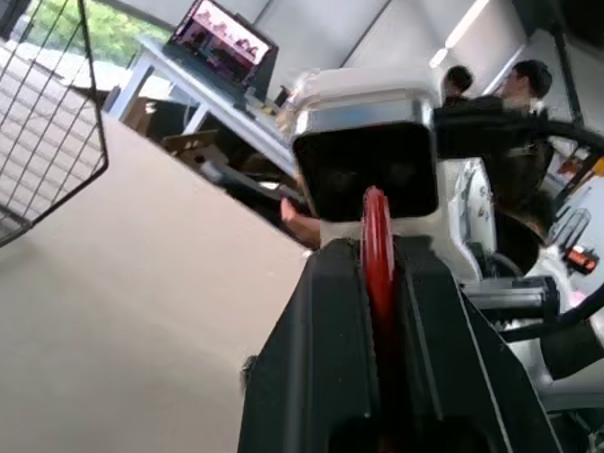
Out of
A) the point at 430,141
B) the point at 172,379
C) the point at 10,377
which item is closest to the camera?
the point at 430,141

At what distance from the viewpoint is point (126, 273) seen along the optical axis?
38.7cm

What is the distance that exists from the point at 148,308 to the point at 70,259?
62 millimetres

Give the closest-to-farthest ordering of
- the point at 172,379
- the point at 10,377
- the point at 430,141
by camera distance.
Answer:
the point at 430,141, the point at 10,377, the point at 172,379

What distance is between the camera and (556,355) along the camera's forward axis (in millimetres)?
318

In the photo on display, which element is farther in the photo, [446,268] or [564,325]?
[564,325]

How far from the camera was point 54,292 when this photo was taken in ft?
1.065

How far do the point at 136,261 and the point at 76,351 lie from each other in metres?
0.122

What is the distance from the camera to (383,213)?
0.283ft

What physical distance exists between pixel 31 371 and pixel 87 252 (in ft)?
0.423

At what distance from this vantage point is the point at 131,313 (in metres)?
0.352

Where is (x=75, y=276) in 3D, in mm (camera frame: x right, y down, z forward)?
(-147, 32, 349)

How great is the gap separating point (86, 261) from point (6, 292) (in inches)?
2.86

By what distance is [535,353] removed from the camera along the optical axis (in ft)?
1.054

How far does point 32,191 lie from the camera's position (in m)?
0.395

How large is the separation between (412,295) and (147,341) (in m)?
0.296

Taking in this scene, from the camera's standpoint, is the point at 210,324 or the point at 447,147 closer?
the point at 447,147

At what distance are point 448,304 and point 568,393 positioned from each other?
0.297 meters

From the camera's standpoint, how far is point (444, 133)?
0.146m

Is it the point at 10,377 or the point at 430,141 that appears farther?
the point at 10,377

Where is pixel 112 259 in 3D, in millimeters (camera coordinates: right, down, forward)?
(-138, 24, 392)

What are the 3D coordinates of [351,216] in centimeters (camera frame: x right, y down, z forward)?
(1.6, -0.3, 16.8)

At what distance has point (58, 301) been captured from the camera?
0.320 meters
